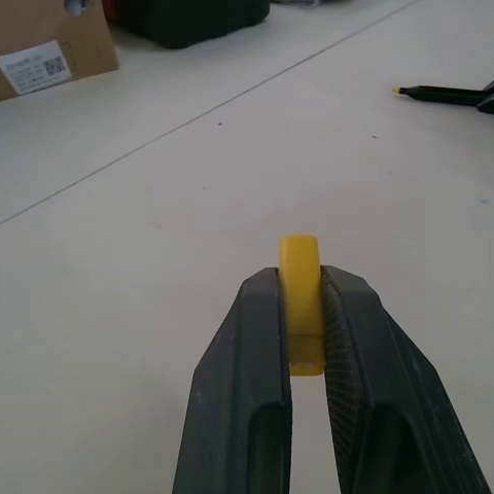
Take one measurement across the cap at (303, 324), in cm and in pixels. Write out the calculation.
True span ≈ 3.1 cm
Edges: (297, 235), (307, 375)
Span in pixels = sqrt((307 - 297)^2 + (375 - 235)^2) = 140 px
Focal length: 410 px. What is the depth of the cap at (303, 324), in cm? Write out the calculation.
Distance = focal length * true span / span in pixels = 410 * 3.1 / 140 = 9.1 cm
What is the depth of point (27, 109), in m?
0.35
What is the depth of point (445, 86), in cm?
31.7
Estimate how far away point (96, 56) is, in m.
0.37
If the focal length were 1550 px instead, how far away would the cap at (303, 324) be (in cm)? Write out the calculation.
Distance = focal length * true span / span in pixels = 1550 * 3.1 / 140 = 34.3 cm
